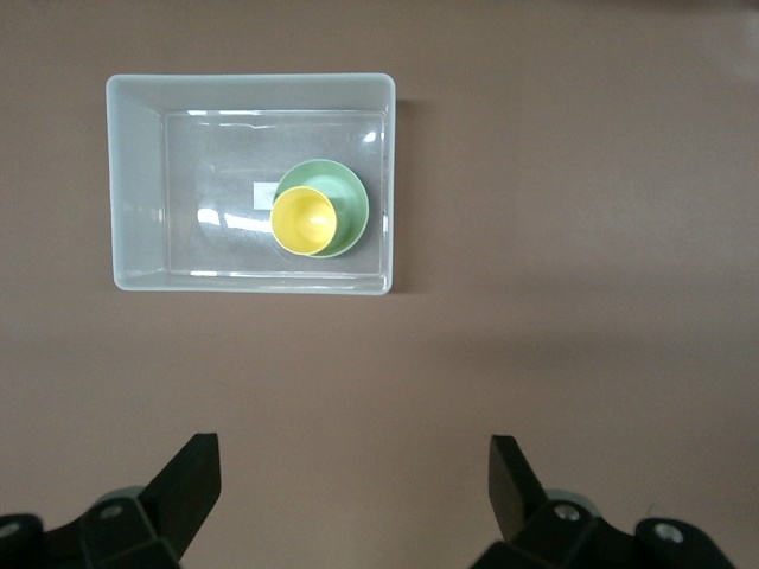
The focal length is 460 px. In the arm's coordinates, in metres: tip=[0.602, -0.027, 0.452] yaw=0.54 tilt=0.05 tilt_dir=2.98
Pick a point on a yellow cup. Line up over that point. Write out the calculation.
Yellow cup: pixel (304, 218)
Where the gripper would land: (389, 316)
Error right in the picture ~ -0.097 m
Error up in the picture ~ 0.127 m
Picture right, in the arm's axes = (cos(yaw), sin(yaw)) = (cos(0.54), sin(0.54)) = (0.858, 0.514)
Picture up, in the arm's axes = (-sin(yaw), cos(yaw)) = (-0.514, 0.858)
Move = error right * picture right + error up * picture up = -0.097 * (0.858, 0.514) + 0.127 * (-0.514, 0.858) = (-0.149, 0.059) m
New position = tip + move = (0.602, -0.027) + (-0.149, 0.059) = (0.453, 0.032) m
Distance to move = sqrt((-0.149)**2 + 0.059**2) = 0.160 m
Already lined up (within 0.02 m)? 0.160 >= 0.02, so no
